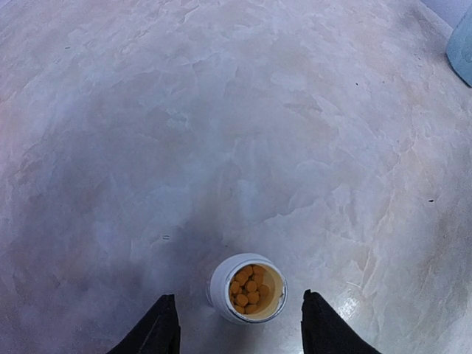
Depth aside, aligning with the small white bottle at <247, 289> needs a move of 2 mm right and 15 mm up.
